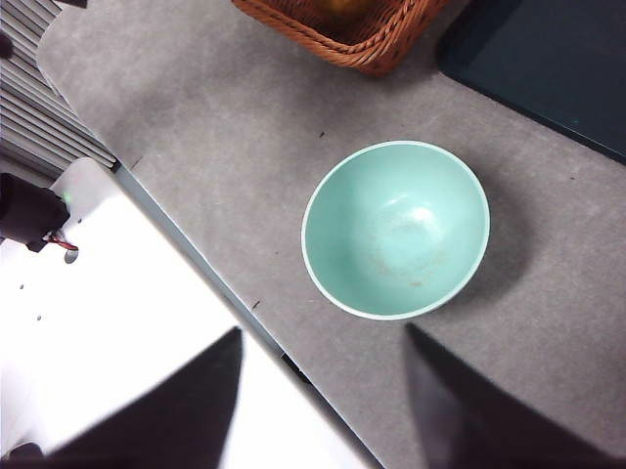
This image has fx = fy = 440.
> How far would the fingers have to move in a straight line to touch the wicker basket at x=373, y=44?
260 mm in a straight line.
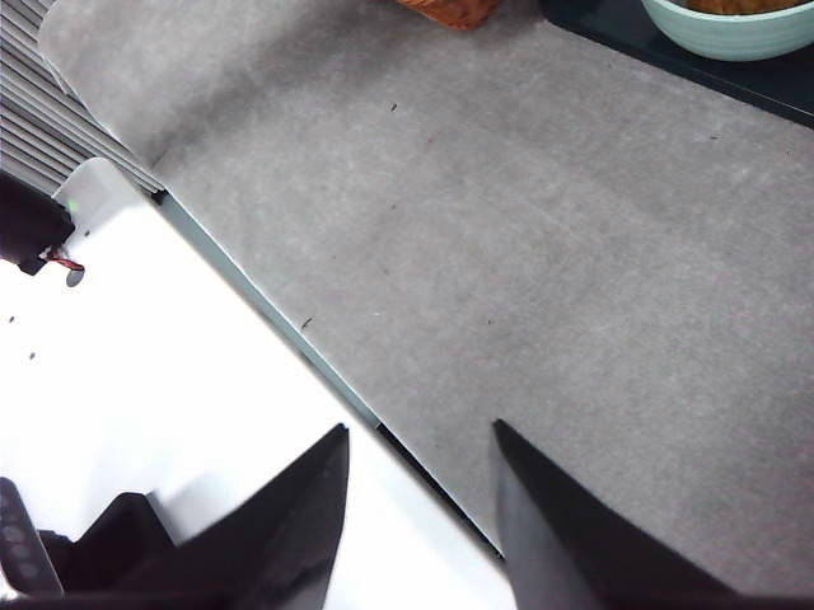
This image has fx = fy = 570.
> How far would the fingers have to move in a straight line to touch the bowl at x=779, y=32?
247 mm in a straight line.
